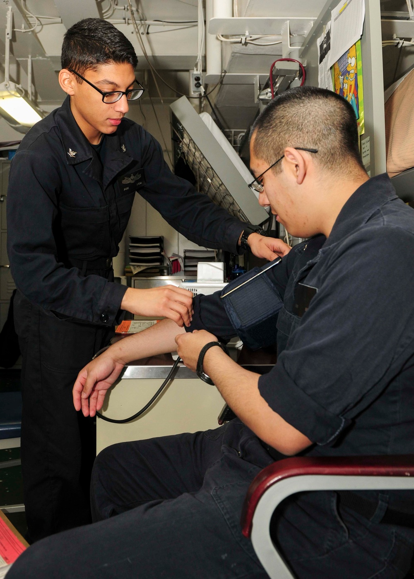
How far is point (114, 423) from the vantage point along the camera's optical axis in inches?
57.5

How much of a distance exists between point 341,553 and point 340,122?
2.90 ft

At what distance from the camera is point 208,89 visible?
3164mm

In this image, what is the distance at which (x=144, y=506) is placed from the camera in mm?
846

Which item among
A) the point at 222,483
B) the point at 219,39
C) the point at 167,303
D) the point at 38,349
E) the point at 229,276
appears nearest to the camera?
the point at 222,483

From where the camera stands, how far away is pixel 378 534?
789 mm

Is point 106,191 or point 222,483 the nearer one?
point 222,483

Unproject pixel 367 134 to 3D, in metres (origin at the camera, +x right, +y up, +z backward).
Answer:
(0.43, 0.42, -1.18)

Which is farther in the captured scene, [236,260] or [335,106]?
[236,260]

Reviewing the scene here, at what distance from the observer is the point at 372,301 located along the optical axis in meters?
0.74

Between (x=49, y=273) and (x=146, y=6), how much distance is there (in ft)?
10.7

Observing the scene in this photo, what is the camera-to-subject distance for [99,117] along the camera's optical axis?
1.53 metres

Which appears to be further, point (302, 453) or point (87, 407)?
point (87, 407)

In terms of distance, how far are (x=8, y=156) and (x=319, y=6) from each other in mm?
4451

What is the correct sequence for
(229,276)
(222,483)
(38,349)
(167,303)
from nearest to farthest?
(222,483), (167,303), (38,349), (229,276)

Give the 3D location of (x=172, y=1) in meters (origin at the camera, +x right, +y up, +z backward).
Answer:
(-0.28, 2.33, -3.56)

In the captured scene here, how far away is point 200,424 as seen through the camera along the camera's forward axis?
4.91 ft

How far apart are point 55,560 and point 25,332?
1005mm

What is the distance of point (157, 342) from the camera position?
149 cm

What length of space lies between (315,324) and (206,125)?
55.2 inches

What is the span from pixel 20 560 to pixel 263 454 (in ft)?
1.69

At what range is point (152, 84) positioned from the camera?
4738 millimetres

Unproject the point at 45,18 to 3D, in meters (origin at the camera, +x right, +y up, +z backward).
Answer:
(-1.35, 2.27, -3.69)
